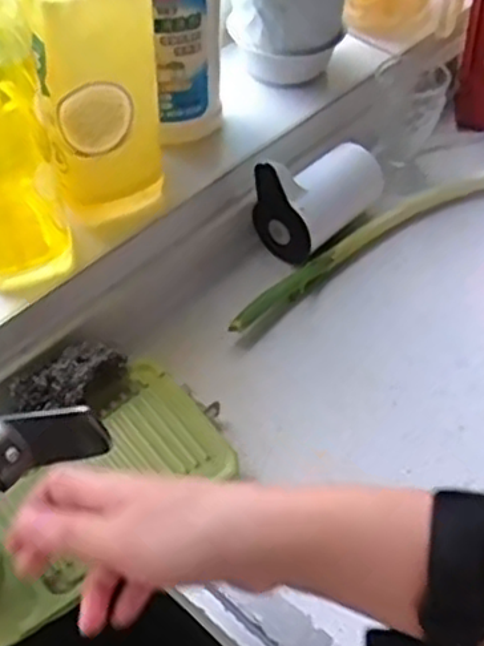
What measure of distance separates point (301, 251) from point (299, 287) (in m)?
0.047

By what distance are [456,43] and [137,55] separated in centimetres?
39.6

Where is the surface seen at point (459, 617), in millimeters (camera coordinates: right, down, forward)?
(85, 116, 333)

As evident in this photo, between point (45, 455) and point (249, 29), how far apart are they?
1.454 ft

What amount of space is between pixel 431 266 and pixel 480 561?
0.481 metres

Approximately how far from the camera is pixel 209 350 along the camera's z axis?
689 mm

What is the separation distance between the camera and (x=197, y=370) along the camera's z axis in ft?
2.214

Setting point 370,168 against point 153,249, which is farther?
point 370,168

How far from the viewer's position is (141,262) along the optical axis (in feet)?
2.278

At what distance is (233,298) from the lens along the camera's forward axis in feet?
2.441

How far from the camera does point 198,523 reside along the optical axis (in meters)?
0.345

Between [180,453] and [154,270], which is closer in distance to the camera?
[180,453]

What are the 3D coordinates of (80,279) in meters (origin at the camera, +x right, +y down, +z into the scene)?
(-0.126, -0.034, 0.654)

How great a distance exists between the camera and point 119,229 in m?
0.685

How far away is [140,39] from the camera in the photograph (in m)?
0.592

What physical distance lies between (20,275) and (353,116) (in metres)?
0.358

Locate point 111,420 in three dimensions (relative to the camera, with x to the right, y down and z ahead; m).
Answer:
(-0.097, 0.072, 0.615)

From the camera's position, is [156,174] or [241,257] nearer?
[156,174]

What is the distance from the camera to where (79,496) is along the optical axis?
40.0 centimetres

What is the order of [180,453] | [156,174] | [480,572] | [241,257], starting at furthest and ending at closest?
[241,257]
[156,174]
[180,453]
[480,572]

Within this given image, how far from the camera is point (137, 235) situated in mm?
698

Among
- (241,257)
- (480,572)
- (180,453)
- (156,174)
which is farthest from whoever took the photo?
(241,257)

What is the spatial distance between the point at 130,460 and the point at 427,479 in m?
0.215
